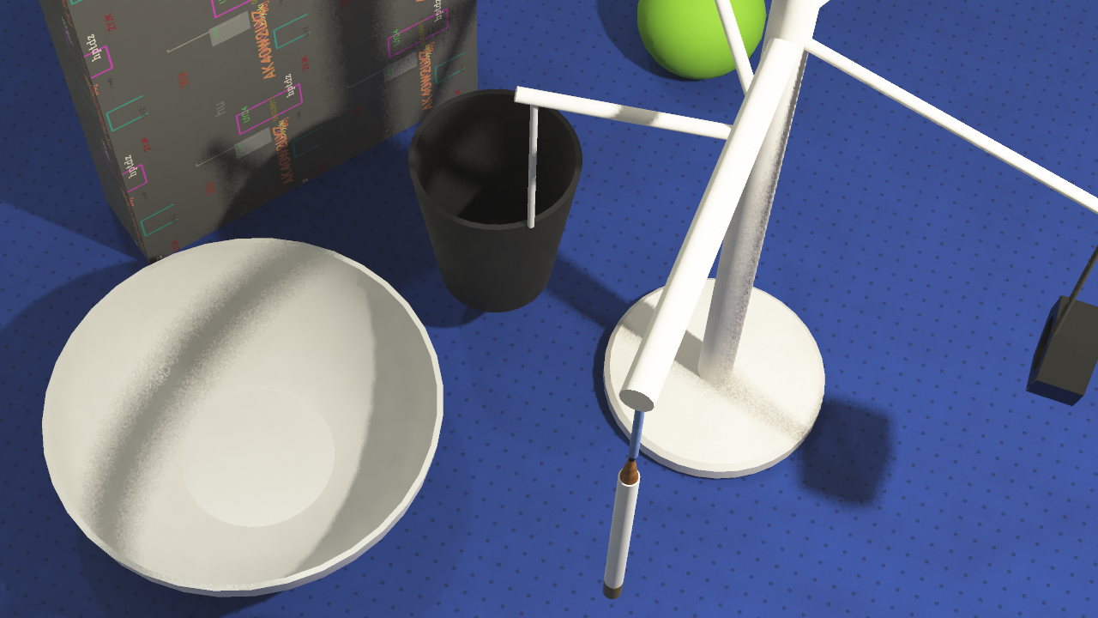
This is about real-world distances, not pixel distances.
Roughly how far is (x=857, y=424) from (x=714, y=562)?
0.114m

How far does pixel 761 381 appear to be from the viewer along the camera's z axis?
923mm

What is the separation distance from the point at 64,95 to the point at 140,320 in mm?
196

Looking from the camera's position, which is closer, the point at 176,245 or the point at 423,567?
the point at 423,567

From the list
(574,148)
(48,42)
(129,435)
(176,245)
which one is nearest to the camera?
(574,148)

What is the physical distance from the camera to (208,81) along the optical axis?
879 millimetres

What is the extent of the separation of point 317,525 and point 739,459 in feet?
0.723

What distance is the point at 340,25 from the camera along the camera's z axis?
2.986 feet

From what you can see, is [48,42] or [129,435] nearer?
[129,435]

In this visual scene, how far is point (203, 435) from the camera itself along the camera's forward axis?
0.909m

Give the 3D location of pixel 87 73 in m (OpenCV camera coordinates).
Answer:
(-0.222, -0.113, 0.828)

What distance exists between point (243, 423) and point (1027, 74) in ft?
1.700

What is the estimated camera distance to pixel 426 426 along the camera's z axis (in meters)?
0.874

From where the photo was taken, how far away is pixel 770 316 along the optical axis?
0.944m

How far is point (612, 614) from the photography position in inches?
34.16

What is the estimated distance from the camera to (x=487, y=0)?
1075 mm

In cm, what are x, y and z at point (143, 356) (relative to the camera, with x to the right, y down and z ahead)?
(-21.4, 2.5, 90.9)
